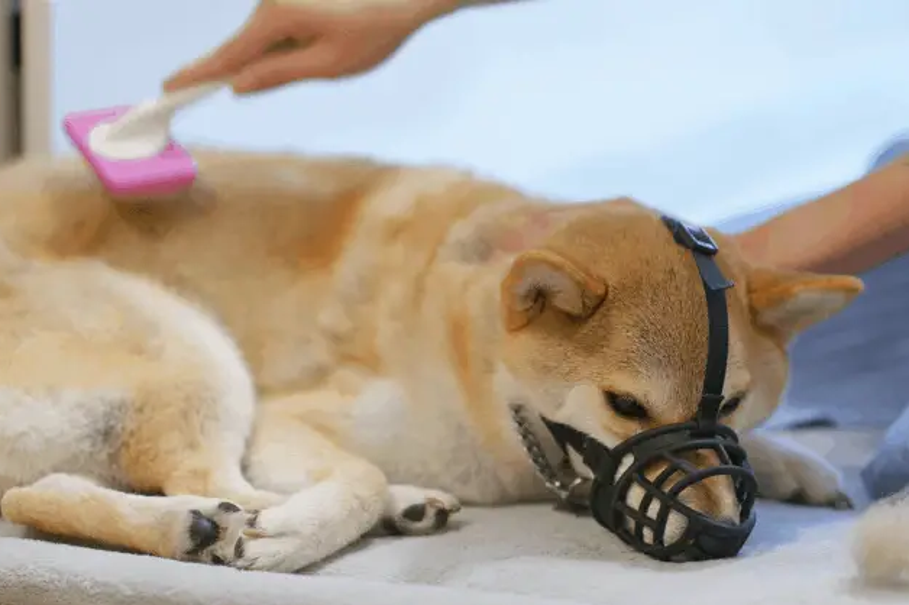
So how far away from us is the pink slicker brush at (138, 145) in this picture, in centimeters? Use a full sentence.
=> Relative to the camera, the pink slicker brush at (138, 145) sits at a depth of 113.6 centimeters.
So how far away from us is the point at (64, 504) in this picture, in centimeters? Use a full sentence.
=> Relative to the camera, the point at (64, 504) sits at a depth of 93.9 centimeters.
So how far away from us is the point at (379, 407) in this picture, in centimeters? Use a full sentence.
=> Relative to the camera, the point at (379, 407) sits at a depth of 106.4 centimeters.
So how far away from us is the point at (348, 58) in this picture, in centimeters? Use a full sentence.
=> Relative to the camera, the point at (348, 58) sits at a depth of 114.4 centimeters.
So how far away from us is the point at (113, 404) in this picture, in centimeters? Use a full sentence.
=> Relative to the camera, the point at (113, 404) sits at a depth of 99.3 centimeters.
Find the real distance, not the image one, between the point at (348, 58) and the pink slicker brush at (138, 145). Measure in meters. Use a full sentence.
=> A string stretched from the point at (348, 58) to the pink slicker brush at (138, 145) would measure 0.157 meters.
